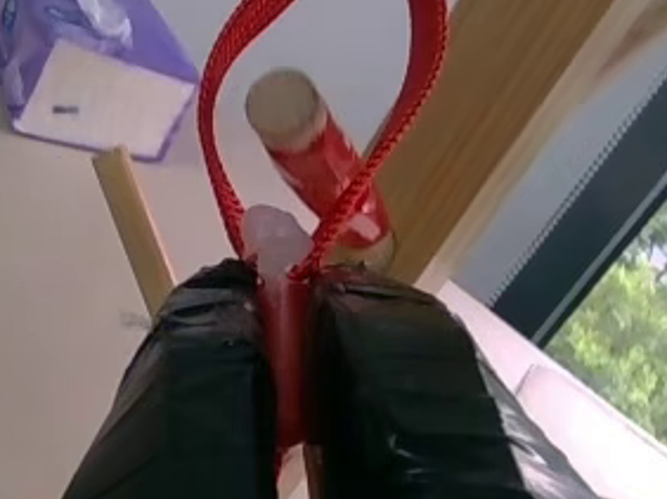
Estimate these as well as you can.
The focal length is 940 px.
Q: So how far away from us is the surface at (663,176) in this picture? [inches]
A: That's 27.8 inches.
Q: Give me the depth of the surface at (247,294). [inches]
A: Its depth is about 3.5 inches.
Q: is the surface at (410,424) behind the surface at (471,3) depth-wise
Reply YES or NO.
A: NO.
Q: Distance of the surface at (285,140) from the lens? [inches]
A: It's roughly 3.8 inches from the lens.
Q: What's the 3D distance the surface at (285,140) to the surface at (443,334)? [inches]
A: ~1.2 inches
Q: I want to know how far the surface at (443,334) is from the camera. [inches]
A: 3.1 inches or so.
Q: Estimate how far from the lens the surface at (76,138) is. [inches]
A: I'd say 19.0 inches.
